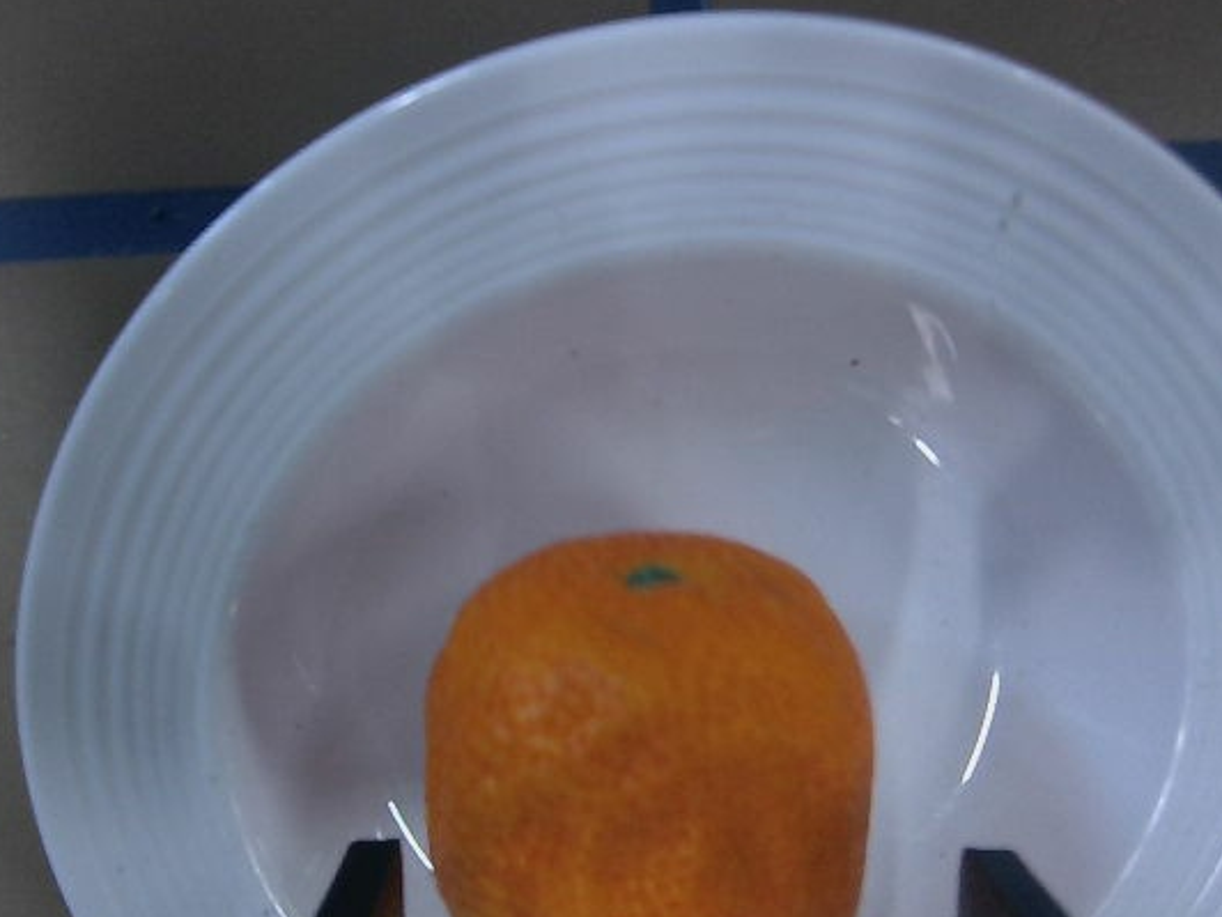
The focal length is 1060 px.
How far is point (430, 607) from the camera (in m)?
0.20
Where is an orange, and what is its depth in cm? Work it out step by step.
Position in the image: (648, 704)
Edge pixels: (428, 784), (869, 784)
Apparent size = 869 - 428 = 441 px
Physical size ≈ 6.9 cm
Depth = focal length × physical size / apparent size = 1060 × 6.9 / 441 = 16.6 cm
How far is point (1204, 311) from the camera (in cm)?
16.4
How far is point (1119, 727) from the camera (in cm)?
20.0
